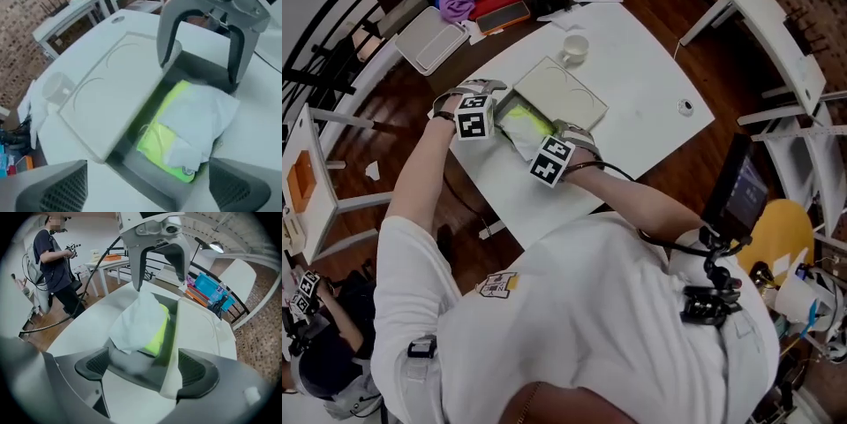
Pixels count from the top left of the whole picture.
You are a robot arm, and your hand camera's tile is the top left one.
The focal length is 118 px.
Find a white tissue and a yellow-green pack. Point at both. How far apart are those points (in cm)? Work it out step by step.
White tissue: at (205, 124), depth ~ 13.5 cm
Yellow-green pack: at (161, 143), depth ~ 14.9 cm
Gap in the image plane ~ 5.9 cm
Depth gap = 14.9 - 13.5 = 1.4 cm
Total distance = sqrt(gap in the image plane**2 + depth gap**2) = sqrt(5.9**2 + 1.4**2) = 6.1 cm
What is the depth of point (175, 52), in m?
0.21
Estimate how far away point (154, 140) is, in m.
0.15
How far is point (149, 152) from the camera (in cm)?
15.5
